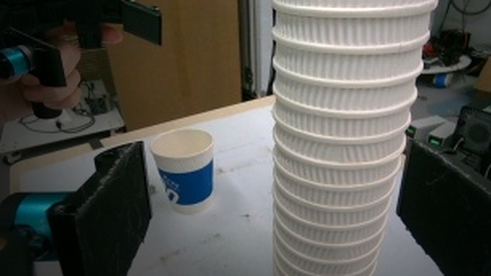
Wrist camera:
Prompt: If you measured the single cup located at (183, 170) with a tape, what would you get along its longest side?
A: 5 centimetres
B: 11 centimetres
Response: B

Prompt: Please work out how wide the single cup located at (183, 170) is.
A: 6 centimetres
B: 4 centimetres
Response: A

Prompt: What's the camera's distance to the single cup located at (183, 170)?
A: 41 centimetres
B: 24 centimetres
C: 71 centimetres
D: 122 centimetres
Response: A

